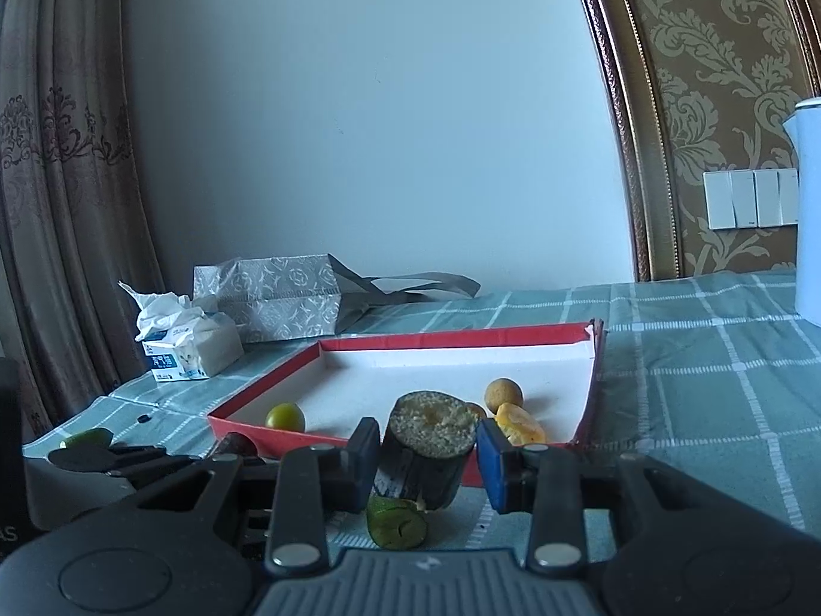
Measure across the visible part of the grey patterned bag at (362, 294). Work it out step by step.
Real span: about 41.9 cm
Edge pixels: (217, 302), (478, 288)
Span in pixels = sqrt((478 - 217)^2 + (302 - 288)^2) = 261 px
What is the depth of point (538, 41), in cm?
65.5
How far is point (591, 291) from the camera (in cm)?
59.2
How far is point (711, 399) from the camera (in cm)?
28.4
